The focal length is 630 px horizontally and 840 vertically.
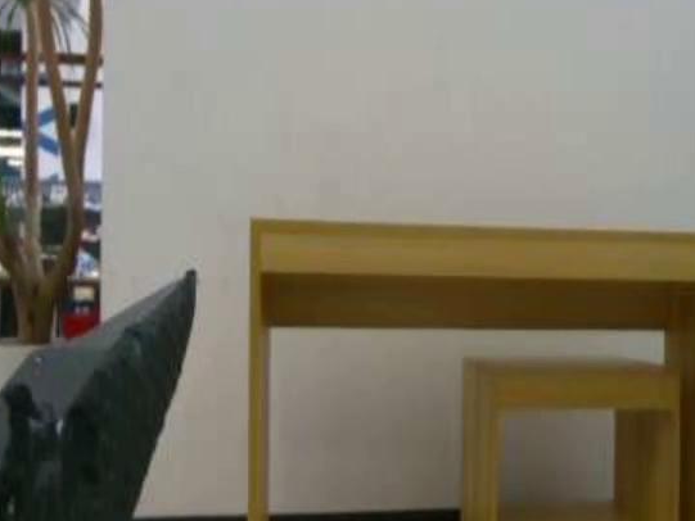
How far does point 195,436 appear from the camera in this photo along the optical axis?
6.964 feet

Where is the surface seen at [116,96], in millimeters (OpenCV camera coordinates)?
(-755, -402, 2152)

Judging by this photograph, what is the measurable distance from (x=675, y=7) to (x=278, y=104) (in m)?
1.515

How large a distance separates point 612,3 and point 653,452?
4.098 ft

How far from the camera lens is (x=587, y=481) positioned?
7.271 ft

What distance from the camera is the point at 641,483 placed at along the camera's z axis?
1905 mm

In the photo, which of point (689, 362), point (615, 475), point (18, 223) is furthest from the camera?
point (18, 223)

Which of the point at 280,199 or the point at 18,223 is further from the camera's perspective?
the point at 18,223

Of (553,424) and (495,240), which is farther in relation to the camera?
(553,424)

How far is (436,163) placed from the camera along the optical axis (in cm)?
221.9

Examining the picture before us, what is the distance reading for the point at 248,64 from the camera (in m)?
2.186

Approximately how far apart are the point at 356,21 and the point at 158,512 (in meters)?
1.425

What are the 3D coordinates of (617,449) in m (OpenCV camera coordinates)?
(0.941, 0.494, 2.070)

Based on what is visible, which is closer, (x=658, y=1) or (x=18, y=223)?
(x=658, y=1)

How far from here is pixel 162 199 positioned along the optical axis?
2150mm

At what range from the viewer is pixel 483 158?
223.1cm

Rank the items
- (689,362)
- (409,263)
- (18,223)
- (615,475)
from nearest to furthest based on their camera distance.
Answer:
1. (409,263)
2. (689,362)
3. (615,475)
4. (18,223)

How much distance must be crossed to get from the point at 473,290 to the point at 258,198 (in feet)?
2.568

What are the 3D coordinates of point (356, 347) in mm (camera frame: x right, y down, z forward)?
(37, 230, 2195)

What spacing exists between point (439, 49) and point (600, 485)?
4.394 feet

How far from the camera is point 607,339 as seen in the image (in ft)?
7.505

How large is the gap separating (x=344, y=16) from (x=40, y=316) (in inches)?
54.10

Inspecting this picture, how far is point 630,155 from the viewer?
226.9 centimetres
